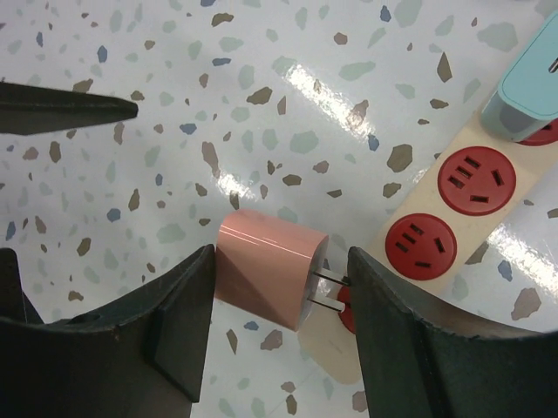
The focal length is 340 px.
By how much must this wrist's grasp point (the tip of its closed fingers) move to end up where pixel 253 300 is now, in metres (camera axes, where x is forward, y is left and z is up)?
(-0.004, 0.012, -0.019)

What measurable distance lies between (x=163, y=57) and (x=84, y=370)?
0.287 m

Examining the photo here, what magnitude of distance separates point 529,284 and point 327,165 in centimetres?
14.0

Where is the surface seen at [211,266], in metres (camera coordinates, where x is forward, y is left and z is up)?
(0.132, 0.029, -0.020)

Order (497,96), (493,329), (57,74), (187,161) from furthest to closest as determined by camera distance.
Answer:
(57,74)
(187,161)
(497,96)
(493,329)

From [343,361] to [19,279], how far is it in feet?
0.581

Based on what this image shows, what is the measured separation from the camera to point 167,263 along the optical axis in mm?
280

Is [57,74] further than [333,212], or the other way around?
[57,74]

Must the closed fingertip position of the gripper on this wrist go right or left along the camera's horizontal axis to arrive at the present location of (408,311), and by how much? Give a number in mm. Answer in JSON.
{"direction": "right", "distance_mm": 29}

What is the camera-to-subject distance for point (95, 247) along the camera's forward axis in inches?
12.09

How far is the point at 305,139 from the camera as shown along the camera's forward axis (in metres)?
0.242

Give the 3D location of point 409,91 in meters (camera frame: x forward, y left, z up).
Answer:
(0.219, -0.079, 0.079)

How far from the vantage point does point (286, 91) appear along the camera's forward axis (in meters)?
0.247

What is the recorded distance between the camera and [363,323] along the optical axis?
11.3 centimetres

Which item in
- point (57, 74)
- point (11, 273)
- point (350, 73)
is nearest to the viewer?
point (11, 273)

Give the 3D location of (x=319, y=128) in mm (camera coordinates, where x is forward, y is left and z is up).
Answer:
(239, -23, 60)

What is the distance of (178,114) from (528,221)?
25.7 cm

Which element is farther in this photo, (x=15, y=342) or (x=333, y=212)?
(x=333, y=212)

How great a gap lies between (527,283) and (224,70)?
0.821 ft

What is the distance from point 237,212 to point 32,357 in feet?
0.357

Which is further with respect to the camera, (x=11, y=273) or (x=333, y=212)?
(x=333, y=212)

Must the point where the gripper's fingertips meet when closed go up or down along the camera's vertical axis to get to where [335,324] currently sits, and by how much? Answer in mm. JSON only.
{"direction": "down", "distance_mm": 48}

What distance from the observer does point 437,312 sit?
0.076 metres

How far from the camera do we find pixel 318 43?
24.0 centimetres

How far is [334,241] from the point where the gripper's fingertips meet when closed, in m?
0.091

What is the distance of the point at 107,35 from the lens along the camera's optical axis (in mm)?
306

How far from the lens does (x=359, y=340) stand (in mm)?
119
